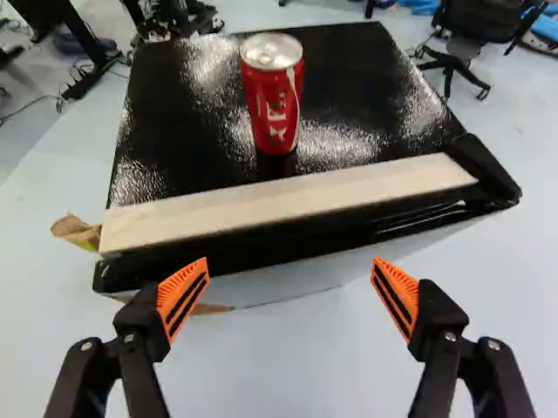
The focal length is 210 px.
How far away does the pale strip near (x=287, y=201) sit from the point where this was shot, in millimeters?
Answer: 234 mm.
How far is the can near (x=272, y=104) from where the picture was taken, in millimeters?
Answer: 203 mm.
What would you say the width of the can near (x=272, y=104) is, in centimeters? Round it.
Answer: 6 cm.
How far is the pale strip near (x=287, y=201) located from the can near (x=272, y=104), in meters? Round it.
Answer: 0.10 m.
